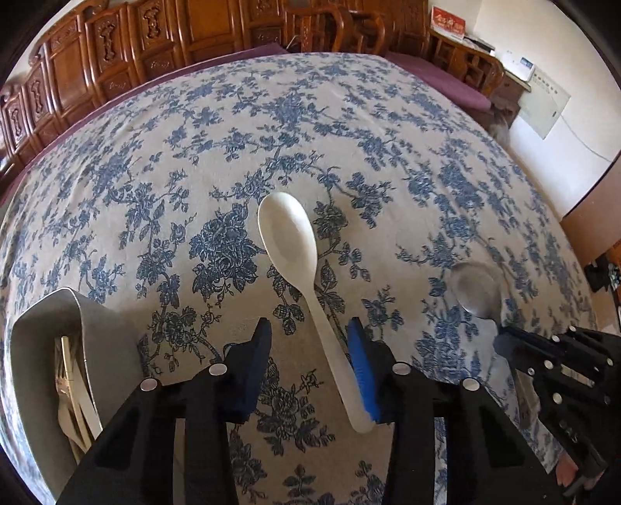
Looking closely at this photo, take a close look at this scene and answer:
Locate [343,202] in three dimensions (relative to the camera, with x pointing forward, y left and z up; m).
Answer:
(0.178, -0.025, 0.048)

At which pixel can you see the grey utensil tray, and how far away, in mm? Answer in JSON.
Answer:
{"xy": [113, 346], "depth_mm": 95}

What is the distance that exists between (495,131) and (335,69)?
54.95 inches

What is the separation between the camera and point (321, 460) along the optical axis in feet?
0.335

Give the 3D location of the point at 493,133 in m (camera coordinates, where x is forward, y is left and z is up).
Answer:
(1.007, -1.161, 0.829)

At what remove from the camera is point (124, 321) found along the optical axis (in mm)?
128

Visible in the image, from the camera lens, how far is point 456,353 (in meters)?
0.131

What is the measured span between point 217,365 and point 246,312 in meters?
0.062

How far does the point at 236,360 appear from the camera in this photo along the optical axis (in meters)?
0.081

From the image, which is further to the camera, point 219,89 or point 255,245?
point 219,89

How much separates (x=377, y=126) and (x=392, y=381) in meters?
0.261

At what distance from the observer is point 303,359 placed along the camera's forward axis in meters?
0.129

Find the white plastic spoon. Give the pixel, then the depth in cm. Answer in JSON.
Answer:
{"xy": [307, 295], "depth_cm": 14.1}

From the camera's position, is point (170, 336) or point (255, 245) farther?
point (255, 245)

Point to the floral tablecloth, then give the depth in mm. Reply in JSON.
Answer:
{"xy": [349, 128], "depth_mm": 226}

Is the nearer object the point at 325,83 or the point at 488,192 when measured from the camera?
the point at 488,192

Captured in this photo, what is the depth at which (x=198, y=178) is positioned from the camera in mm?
185

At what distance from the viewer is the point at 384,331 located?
0.138m

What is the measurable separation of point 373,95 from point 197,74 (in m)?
0.342

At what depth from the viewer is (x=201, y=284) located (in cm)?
14.4
